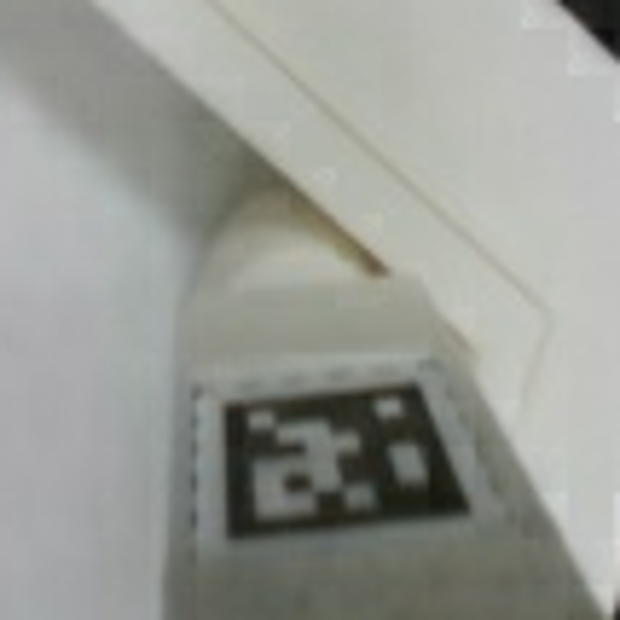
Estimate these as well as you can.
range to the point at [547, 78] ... 12.1 cm
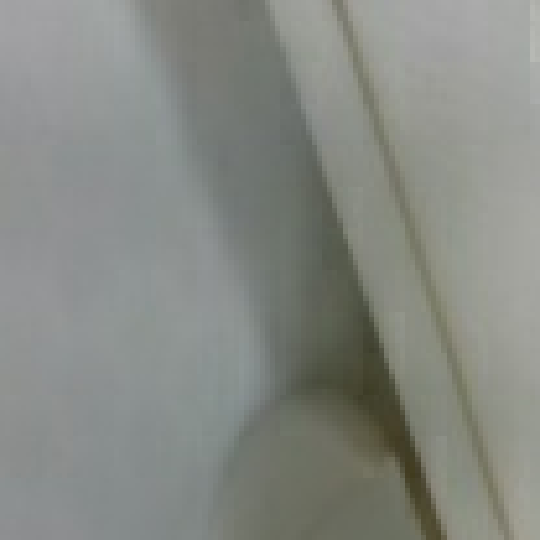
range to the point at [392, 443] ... 12.1 cm
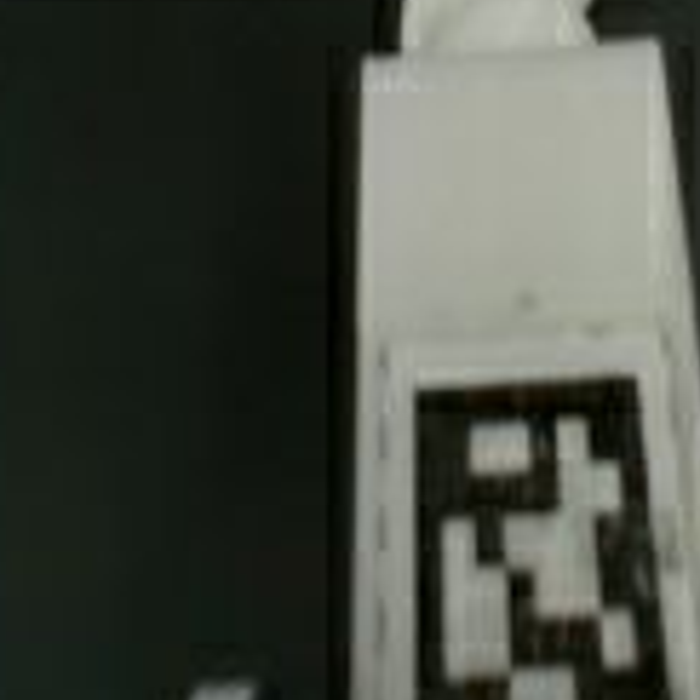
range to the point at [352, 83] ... 17.2 cm
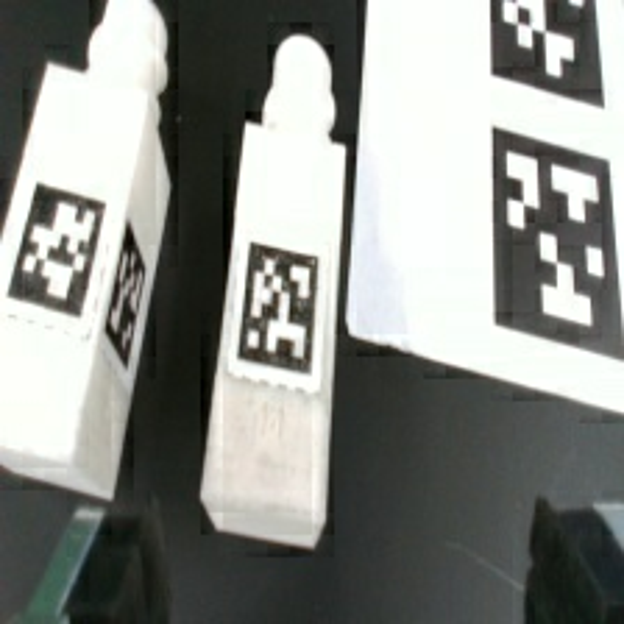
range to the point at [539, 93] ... 18.0 cm
